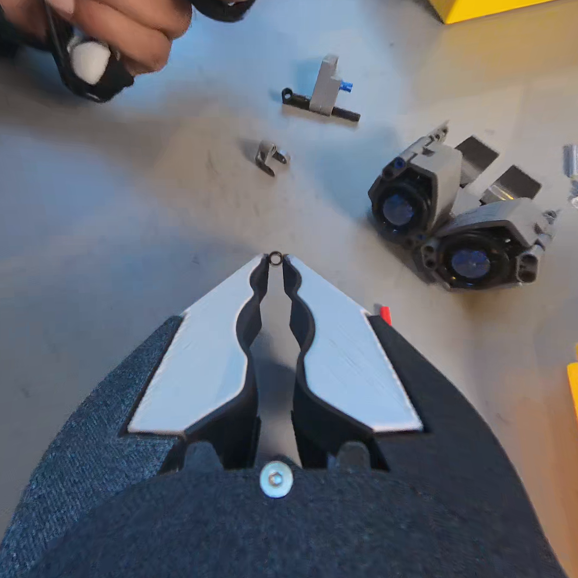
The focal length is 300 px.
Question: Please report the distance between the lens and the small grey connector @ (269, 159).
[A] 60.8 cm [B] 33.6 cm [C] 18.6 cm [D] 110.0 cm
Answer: [C]

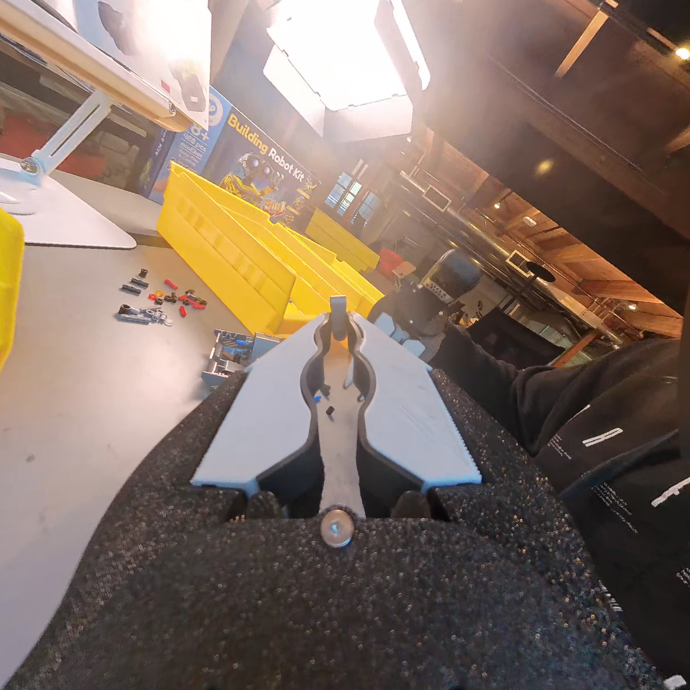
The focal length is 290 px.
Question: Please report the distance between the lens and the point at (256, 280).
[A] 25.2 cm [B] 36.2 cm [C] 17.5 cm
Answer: [B]

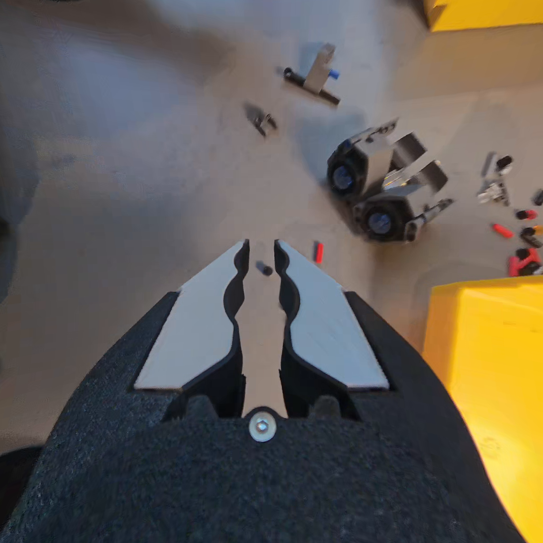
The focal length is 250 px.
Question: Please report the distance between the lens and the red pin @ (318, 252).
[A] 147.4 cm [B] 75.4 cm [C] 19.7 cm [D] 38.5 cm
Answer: [C]

